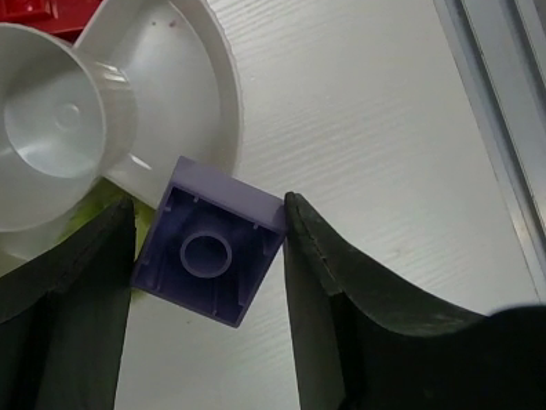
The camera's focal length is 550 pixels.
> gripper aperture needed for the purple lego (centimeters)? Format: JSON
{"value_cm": 3.1}
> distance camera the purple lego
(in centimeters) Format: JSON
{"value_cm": 13.7}
